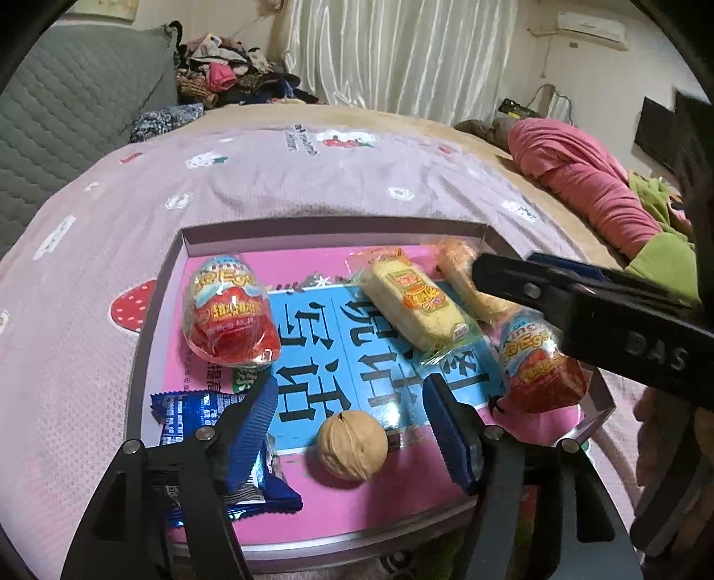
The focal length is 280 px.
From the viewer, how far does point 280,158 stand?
37.2cm

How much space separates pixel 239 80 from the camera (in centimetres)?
102.0

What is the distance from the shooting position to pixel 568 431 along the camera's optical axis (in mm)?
140

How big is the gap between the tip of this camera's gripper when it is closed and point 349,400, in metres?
0.025

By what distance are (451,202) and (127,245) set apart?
0.382m

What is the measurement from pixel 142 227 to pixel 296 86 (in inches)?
73.95

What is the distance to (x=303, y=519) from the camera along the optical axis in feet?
0.328

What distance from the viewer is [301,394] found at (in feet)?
0.482

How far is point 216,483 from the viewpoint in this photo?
0.180 ft

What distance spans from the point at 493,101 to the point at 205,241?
3232 mm

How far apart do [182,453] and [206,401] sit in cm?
5.1

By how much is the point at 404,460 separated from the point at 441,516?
1.49 inches

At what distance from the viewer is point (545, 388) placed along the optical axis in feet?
0.411

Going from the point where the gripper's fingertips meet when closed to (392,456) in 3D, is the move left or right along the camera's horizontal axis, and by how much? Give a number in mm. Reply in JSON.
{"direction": "right", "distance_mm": 21}

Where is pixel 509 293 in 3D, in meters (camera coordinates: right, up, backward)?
(0.067, 0.005, -0.105)

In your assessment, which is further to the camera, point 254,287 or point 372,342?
point 372,342

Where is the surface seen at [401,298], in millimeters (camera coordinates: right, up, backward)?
(31, 5, -172)

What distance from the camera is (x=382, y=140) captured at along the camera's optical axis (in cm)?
53.6

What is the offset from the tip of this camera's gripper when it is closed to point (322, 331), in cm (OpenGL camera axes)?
(-1.9, 1.8, -4.7)

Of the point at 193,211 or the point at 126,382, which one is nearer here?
the point at 126,382

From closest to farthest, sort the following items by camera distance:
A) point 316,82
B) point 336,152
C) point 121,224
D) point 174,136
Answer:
1. point 121,224
2. point 336,152
3. point 174,136
4. point 316,82

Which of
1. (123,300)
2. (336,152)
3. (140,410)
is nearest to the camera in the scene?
(140,410)

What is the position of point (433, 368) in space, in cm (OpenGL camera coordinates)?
(5.2, -4.0, -17.0)

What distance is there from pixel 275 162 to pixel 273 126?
0.936 ft

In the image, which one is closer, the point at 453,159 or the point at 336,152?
the point at 336,152

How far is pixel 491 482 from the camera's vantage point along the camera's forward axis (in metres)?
0.051

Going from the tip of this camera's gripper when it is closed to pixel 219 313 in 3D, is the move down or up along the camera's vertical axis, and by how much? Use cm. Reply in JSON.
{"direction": "up", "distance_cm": 3.1}
